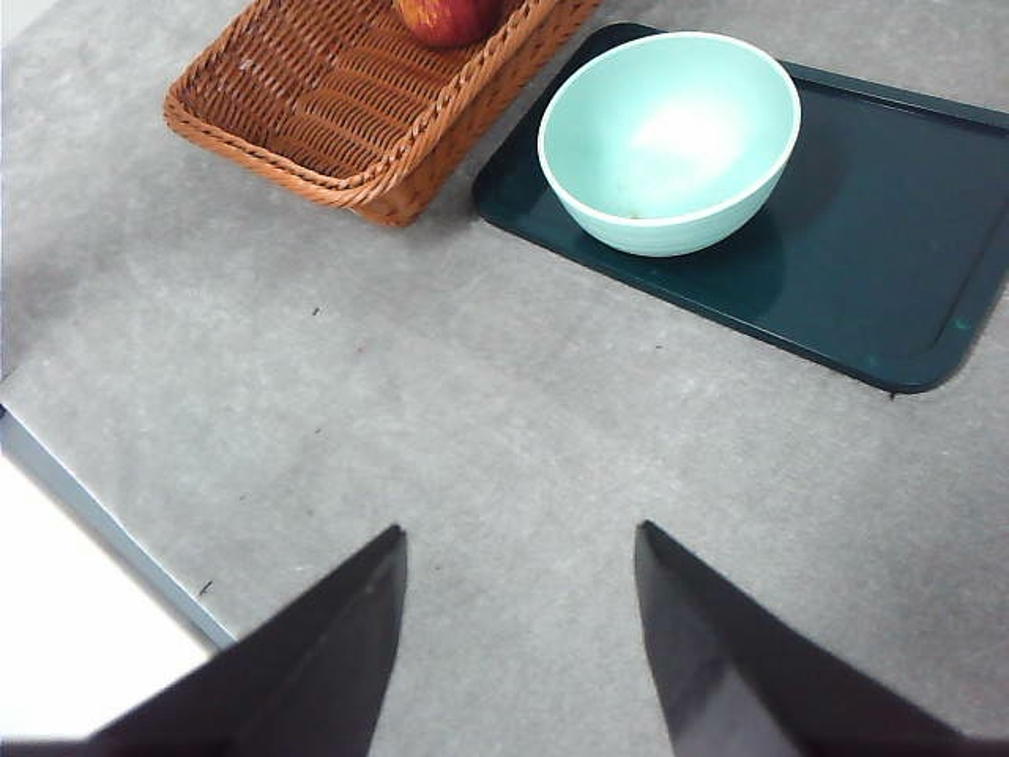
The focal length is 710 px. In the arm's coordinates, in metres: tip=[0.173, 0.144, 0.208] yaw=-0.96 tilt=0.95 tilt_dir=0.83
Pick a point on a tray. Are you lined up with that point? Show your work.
Tray: pixel (885, 253)
Where the gripper would land if it went straight down: (655, 696)
Error right in the picture ≈ 0.127 m
Error up in the picture ≈ 0.188 m
Picture right, in the arm's axes = (cos(yaw), sin(yaw)) = (cos(-0.96), sin(-0.96)) = (0.574, -0.819)
Picture up, in the arm's axes = (-sin(yaw), cos(yaw)) = (0.819, 0.574)
Move = error right × picture right + error up × picture up = 0.127 × (0.574, -0.819) + 0.188 × (0.819, 0.574) = (0.227, 0.004) m
Target = tip + move = (0.173, 0.144) + (0.227, 0.004) = (0.400, 0.148) m
Distance to move = √(0.227² + 0.004²) = 0.227 m
Lined up (within 0.02 m)? 0.227 ≥ 0.02, so no
